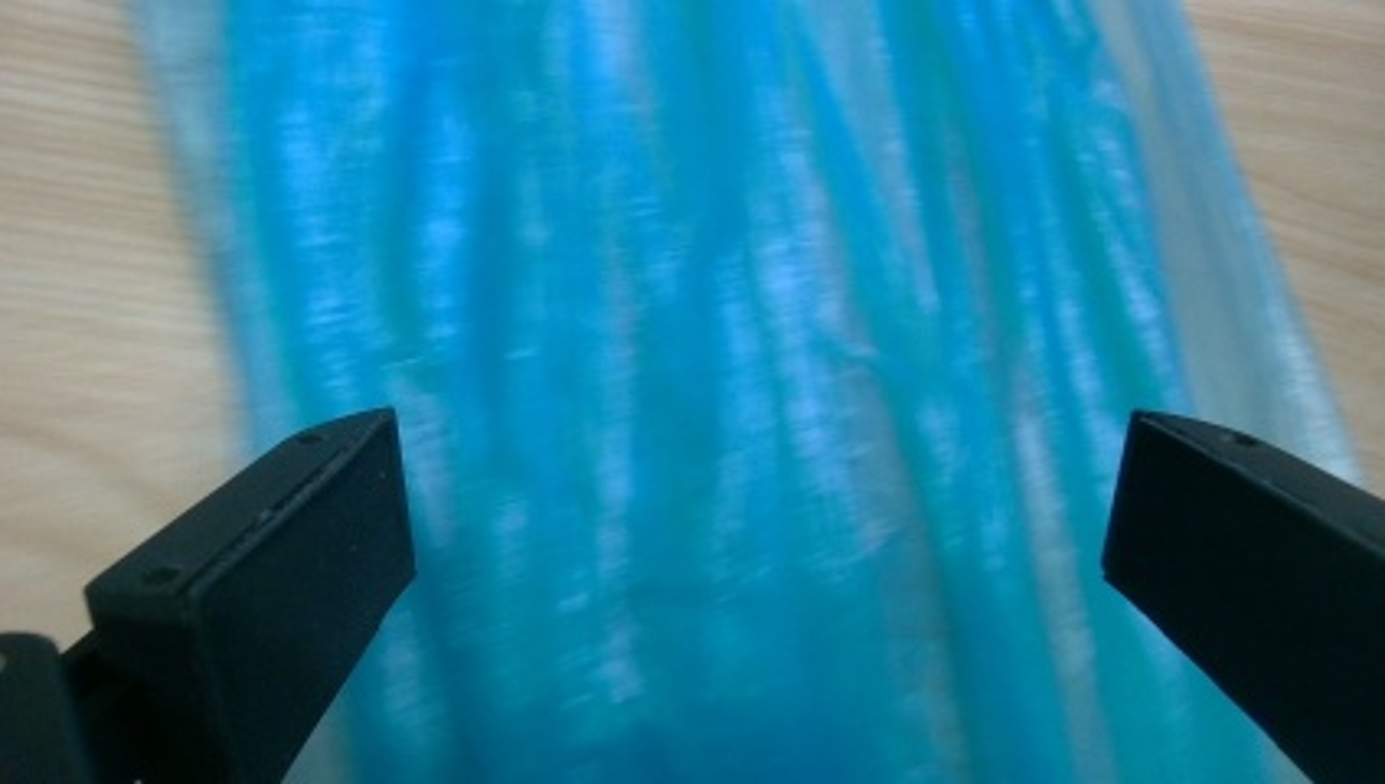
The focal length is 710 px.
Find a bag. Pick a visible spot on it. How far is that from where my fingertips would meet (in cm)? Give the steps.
Where the fingertips would meet: at (756, 432), depth ≈ 11.2 cm
Bag: at (733, 357), depth ≈ 13.0 cm
Ahead = object depth − fingertip depth = 13.0 − 11.2 = 1.8 cm
Right of the fingertips ≈ -0.2 cm
Down from the fingertips ≈ -1.3 cm
Distance = √(ahead² + right² + down²) = √(1.8² + (-0.2)² + (-1.3)²) = 2.2 cm
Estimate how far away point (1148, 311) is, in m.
0.150
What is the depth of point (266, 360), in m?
0.116
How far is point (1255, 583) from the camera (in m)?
0.071
